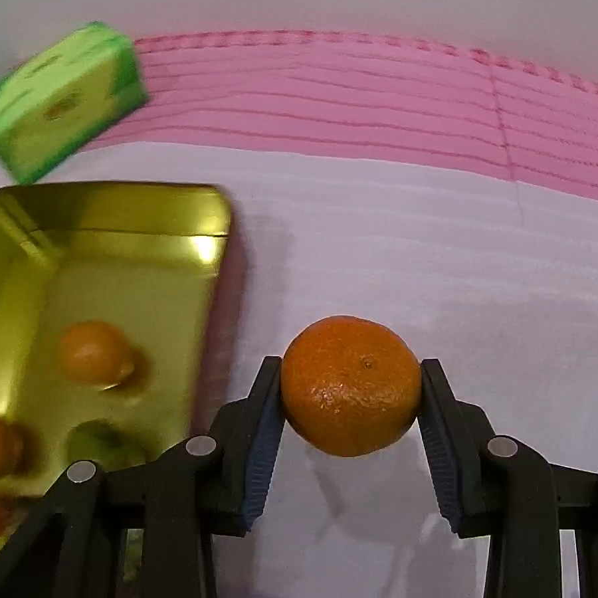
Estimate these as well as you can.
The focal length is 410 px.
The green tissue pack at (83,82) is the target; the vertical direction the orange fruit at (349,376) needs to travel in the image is up.
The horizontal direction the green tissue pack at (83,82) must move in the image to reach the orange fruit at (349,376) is right.
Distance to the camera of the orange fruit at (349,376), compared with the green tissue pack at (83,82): closer.
